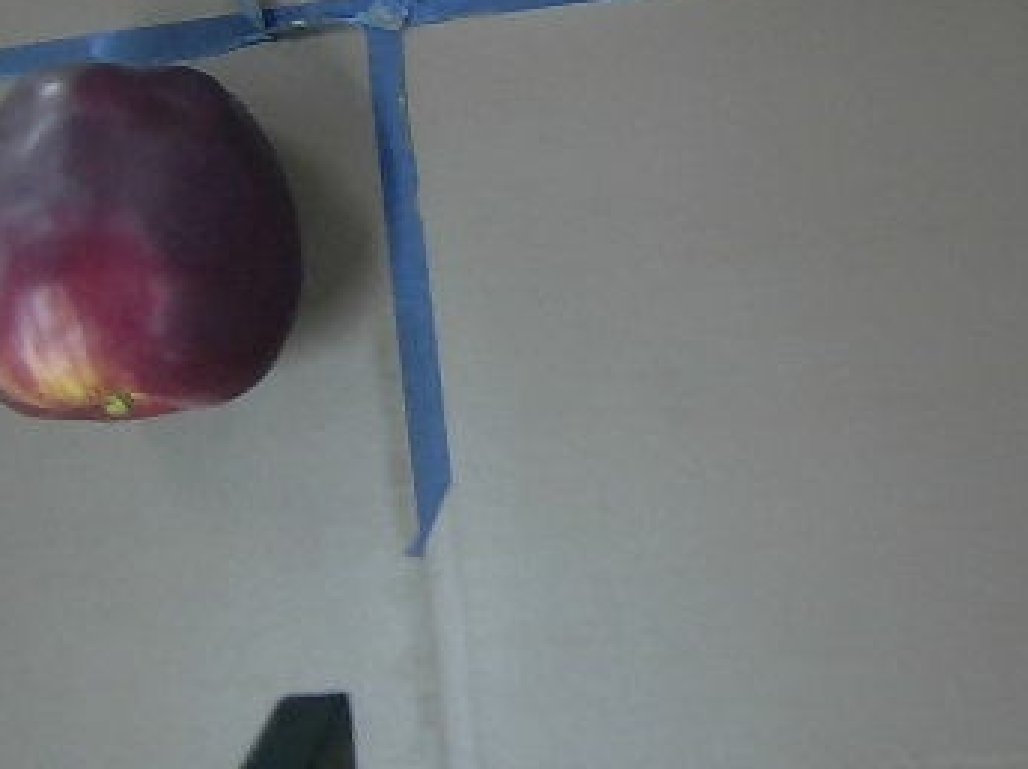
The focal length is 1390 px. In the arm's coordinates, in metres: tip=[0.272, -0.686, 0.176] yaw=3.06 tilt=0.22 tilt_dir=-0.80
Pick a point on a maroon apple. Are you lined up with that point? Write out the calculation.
Maroon apple: at (126, 236)
Where the gripper would land: (842, 481)
Gap right in the picture ≈ -0.149 m
Gap up in the picture ≈ 0.062 m
Picture right, in the arm's axes = (cos(yaw), sin(yaw)) = (cos(3.06), sin(3.06)) = (-0.997, 0.082)
Picture up, in the arm's axes = (-sin(yaw), cos(yaw)) = (-0.082, -0.997)
Move = gap right * picture right + gap up * picture up = -0.149 * (-0.997, 0.082) + 0.062 * (-0.082, -0.997) = (0.143, -0.074) m
New position = tip + move = (0.272, -0.686) + (0.143, -0.074) = (0.415, -0.760) m
Distance to move = sqrt(0.143^2 + (-0.074)^2) = 0.161 m
Lined up (within 0.02 m)? 0.161 >= 0.02, so no
